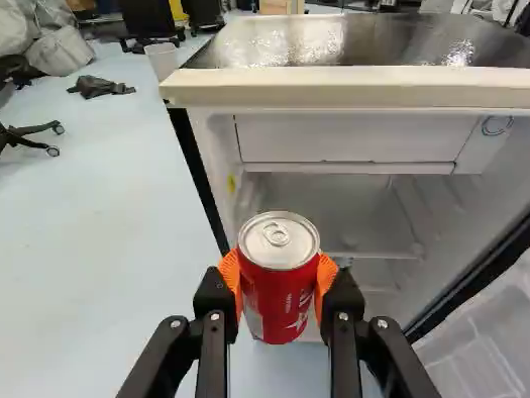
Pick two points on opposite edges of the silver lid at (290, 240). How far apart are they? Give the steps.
Actual size ≈ 4.9 cm
Endpoints: (238, 240), (319, 240)
Apparent size = 319 - 238 = 81 px
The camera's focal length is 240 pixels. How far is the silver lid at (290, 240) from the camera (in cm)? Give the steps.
Depth = focal length × actual size / apparent size = 240 × 4.9 / 81 = 14.5 cm
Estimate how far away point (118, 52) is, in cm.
368.2
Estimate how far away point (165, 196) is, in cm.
131.4
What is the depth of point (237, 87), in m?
0.226
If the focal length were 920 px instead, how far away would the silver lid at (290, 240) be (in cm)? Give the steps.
Depth = focal length × actual size / apparent size = 920 × 4.9 / 81 = 55.7 cm
